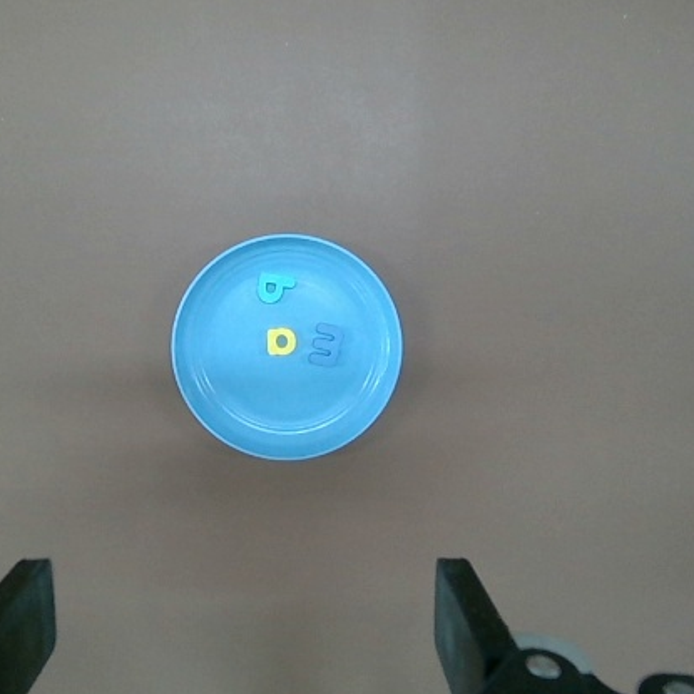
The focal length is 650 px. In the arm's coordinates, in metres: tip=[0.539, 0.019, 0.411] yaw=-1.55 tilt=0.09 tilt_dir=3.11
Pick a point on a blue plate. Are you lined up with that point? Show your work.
Blue plate: pixel (288, 328)
Where the gripper would land: (278, 315)
Gap right in the image ≈ 0.008 m
Gap up in the image ≈ -0.012 m
Image right, in the arm's axes = (cos(yaw), sin(yaw)) = (cos(-1.55), sin(-1.55)) = (0.021, -1.000)
Image up, in the arm's axes = (-sin(yaw), cos(yaw)) = (1.000, 0.021)
Move = gap right · image right + gap up · image up = 0.008 · (0.021, -1.000) + (-0.012) · (1.000, 0.021) = (-0.012, -0.008) m
New position = tip + move = (0.539, 0.019) + (-0.012, -0.008) = (0.527, 0.011) m
Distance to move = √((-0.012)² + (-0.008)²) = 0.014 m
Lined up (within 0.02 m)? 0.014 < 0.02, so yes
